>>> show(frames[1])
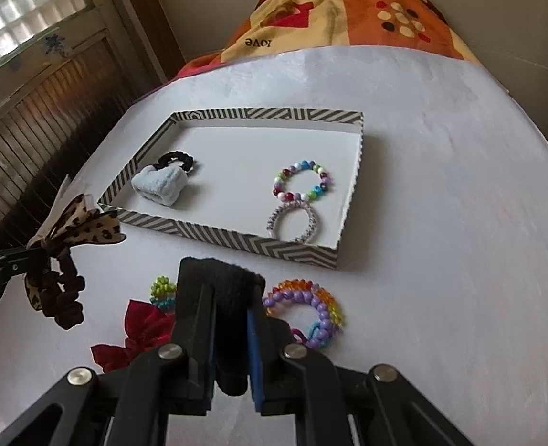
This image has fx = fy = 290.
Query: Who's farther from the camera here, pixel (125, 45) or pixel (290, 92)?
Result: I'd go with pixel (125, 45).
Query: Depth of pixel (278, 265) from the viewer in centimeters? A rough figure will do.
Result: About 29cm.
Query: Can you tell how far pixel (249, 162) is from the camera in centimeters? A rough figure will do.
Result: 40cm, roughly.
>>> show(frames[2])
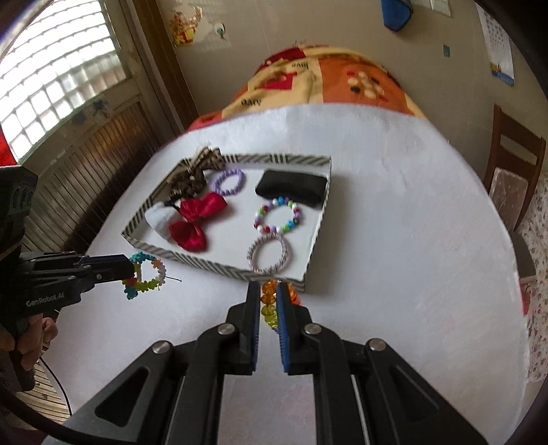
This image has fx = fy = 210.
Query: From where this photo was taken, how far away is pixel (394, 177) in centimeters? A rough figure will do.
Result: That's 31cm.
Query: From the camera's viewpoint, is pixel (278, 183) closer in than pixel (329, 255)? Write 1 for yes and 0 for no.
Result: 0
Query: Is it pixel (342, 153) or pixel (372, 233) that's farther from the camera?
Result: Pixel (342, 153) lies farther out.
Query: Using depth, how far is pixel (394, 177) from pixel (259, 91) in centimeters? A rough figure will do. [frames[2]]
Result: They're about 40cm apart.
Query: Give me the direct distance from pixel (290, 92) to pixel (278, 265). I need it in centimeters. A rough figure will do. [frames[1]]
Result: Approximately 30cm.
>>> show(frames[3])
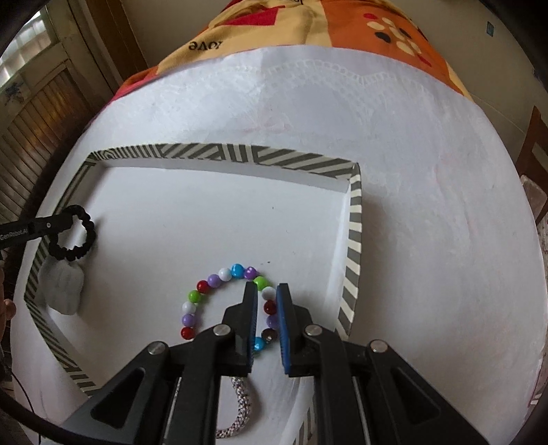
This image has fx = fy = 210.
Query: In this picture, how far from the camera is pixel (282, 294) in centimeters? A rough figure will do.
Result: About 10cm.
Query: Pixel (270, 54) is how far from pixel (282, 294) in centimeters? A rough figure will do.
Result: ~26cm
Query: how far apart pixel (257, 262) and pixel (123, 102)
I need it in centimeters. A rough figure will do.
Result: Roughly 33cm in a straight line.
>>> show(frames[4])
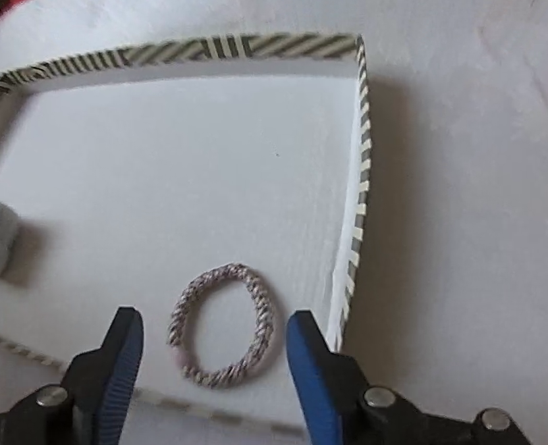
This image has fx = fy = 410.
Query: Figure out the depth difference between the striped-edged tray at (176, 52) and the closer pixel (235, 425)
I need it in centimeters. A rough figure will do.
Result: The gap is 10cm.
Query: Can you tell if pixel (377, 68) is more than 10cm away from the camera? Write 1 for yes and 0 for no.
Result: 1
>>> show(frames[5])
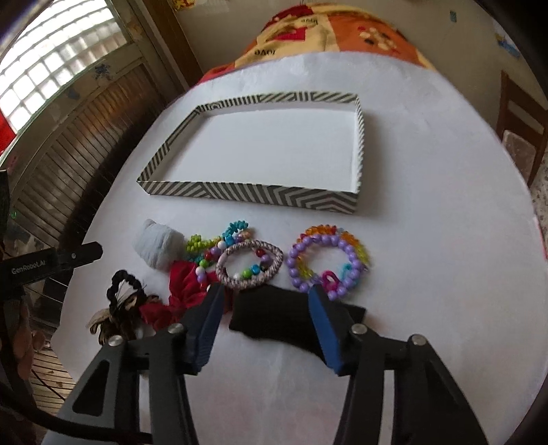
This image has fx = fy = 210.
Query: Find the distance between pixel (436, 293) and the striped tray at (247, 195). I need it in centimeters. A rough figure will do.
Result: Just about 23cm.
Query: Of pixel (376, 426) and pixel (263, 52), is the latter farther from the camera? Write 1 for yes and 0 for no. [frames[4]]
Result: 1
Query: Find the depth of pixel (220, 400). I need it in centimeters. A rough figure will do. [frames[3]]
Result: 10cm.
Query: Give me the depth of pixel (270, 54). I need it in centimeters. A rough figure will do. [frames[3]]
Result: Roughly 20cm.
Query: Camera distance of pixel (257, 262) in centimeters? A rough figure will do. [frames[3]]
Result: It's 15cm away.
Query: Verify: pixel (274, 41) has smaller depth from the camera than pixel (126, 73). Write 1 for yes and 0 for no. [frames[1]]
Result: 1
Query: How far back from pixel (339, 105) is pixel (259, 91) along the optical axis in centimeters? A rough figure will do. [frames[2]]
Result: Depth difference is 8cm.
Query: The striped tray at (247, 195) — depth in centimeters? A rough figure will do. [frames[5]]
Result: Roughly 24cm.
